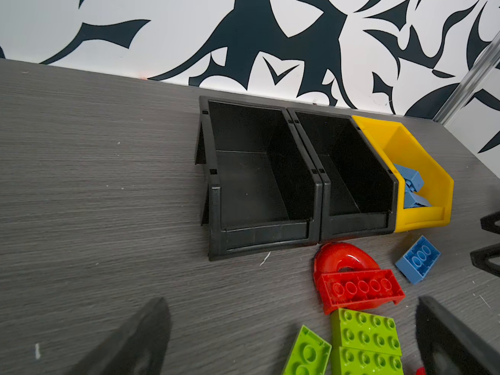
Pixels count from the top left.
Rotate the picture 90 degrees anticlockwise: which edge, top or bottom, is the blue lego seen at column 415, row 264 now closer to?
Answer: top
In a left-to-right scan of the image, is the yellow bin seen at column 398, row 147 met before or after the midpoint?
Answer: after
